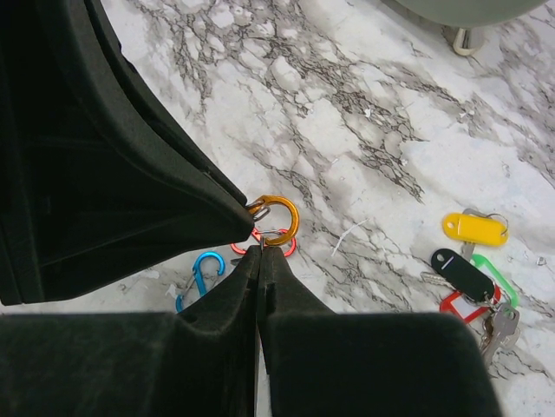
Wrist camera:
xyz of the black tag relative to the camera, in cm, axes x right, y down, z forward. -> (13.5, 4.6, 25.6)
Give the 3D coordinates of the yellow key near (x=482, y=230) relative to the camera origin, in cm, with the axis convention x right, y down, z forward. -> (16.0, 1.6, 26.6)
